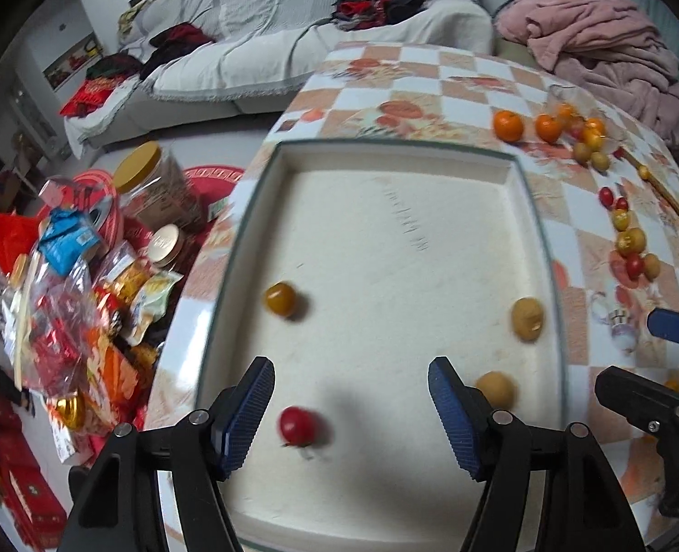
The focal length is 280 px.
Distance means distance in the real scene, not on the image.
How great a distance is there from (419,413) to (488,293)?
0.09m

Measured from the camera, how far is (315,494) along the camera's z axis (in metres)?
0.13

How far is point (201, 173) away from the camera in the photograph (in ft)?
1.92

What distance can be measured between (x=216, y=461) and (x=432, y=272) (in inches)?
6.66

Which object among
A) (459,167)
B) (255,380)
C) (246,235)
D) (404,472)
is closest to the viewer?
(255,380)

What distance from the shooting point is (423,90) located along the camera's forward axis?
30.9cm

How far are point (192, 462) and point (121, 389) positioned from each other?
1.101 feet

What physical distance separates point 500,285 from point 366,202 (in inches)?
4.82

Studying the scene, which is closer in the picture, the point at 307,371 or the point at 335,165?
the point at 307,371

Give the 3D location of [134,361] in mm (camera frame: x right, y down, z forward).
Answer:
(-306, 122, 322)

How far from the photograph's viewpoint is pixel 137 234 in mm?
537

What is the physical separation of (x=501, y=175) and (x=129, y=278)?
52.7 centimetres

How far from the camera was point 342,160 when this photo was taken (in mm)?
235

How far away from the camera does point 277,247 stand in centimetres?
21.3

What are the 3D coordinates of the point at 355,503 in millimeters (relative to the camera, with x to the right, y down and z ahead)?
(8, 134, 126)

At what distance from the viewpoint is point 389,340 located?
0.17 metres

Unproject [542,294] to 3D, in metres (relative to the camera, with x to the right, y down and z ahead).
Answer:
(0.136, 0.011, 0.153)

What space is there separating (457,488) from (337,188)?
24.1 centimetres

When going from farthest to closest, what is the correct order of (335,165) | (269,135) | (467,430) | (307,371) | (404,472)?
(269,135) → (335,165) → (307,371) → (404,472) → (467,430)

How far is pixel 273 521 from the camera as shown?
0.12 metres

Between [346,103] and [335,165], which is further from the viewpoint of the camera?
[346,103]

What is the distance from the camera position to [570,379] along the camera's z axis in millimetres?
141

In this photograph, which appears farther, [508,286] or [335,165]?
[335,165]
